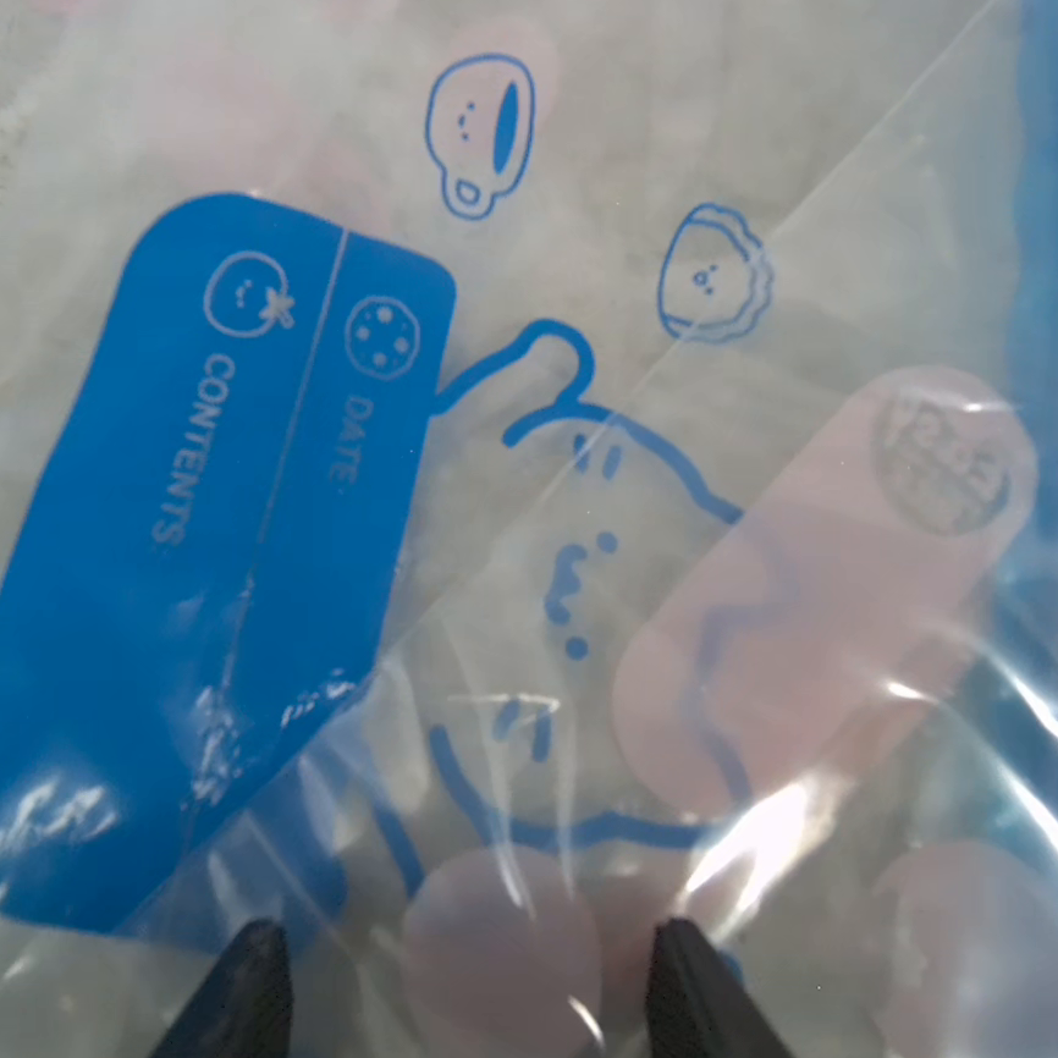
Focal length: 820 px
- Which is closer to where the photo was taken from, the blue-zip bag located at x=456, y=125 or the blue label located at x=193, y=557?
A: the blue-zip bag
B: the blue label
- B
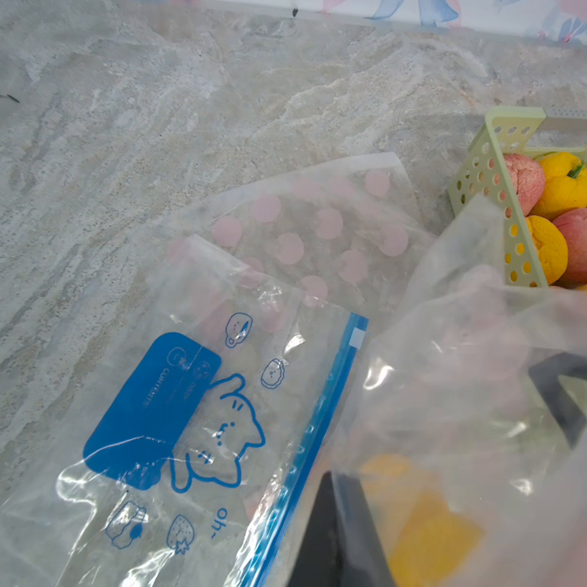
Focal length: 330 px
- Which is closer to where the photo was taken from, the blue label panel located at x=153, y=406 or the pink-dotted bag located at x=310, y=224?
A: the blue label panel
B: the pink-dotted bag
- A
